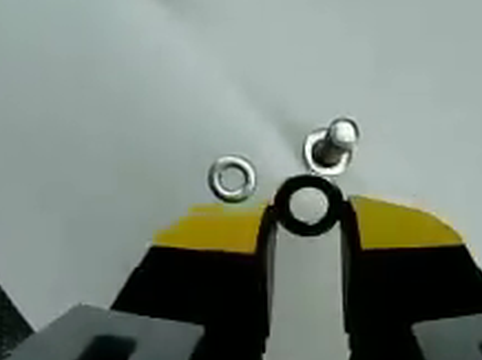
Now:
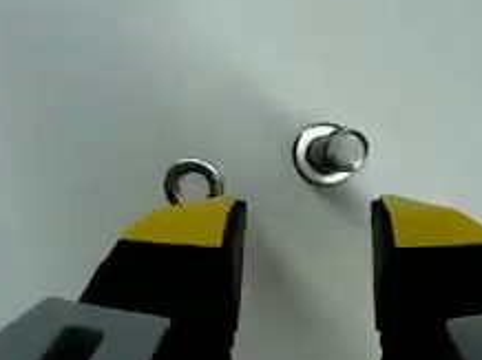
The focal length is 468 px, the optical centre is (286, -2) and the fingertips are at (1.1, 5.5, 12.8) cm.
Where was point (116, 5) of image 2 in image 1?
[162, 37]
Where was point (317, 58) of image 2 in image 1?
[324, 76]
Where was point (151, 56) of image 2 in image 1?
[193, 76]
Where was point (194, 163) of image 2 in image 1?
[227, 161]
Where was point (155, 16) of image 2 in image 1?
[196, 44]
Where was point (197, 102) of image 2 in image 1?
[230, 112]
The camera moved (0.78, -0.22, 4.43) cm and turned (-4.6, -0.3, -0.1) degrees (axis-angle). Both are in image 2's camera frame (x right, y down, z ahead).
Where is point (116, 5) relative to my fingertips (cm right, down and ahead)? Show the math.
Match in image 1: (162, 37)
Lens distortion: too large to triangulate
Depth by eye ≈ 16.5 cm
Right of the camera ≈ -6.3 cm
Down from the camera ≈ 0.3 cm
From the fingertips = (right, down, depth) − fingertips = (-6.3, 0.3, 16.5) − (1.1, 5.5, 12.8) = (-7.4, -5.2, 3.7) cm
Between the fingers? no
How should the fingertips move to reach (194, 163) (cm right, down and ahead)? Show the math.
Match in image 1: (227, 161)
Lens distortion: noticeable, but triangulation still works here
With the camera's turn undone = (227, 161) rotated by (4.6, 0.3, 0.1) degrees = (231, 120)
Disparity in y = 120 − 163 = -43 px
Pixels from centre = 120 − (-2) = 122 px
Depth = (focal length × move down − pixels from centre × move ahead) ÷ disparity = (468 × (-0.22) − 122 × 4.43) ÷ (-43) = (-102.96 − 540.46) ÷ (-43) = -643.42 ÷ (-43) = 15.0 cm
Right of the camera ≈ -3.1 cm
Down from the camera ≈ 5.6 cm
From the fingertips = (right, down, depth) − fingertips = (-3.1, 5.6, 15.0) − (1.1, 5.5, 12.8) = (-4.2, 0.1, 2.2) cm
Between the fingers? no
